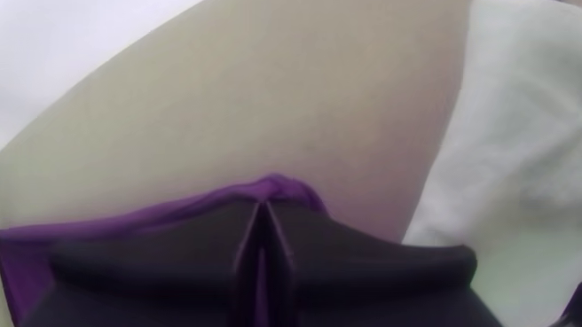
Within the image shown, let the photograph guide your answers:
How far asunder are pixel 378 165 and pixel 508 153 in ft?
0.279

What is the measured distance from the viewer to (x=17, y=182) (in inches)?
12.83

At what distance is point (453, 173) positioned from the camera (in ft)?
0.318

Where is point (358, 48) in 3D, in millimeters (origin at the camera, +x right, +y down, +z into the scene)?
(42, -68, 172)

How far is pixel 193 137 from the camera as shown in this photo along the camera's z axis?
0.678 ft

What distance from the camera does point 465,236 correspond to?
3.65 inches

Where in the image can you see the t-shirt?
(279,185)

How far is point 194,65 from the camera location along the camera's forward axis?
21.5cm

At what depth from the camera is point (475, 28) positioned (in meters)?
0.086

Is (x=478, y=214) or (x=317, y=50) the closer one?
(x=478, y=214)

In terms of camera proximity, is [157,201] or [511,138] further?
[157,201]

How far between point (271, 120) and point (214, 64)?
66mm

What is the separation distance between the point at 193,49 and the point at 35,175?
0.974ft

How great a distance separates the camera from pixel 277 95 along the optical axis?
188 millimetres

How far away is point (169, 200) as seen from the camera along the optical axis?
0.209m

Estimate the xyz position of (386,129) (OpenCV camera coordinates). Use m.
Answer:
(0.053, -0.018, 0.162)

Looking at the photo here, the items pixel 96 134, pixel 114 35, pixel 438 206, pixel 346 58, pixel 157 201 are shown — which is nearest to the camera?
pixel 438 206

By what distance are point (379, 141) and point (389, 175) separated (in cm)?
2.0
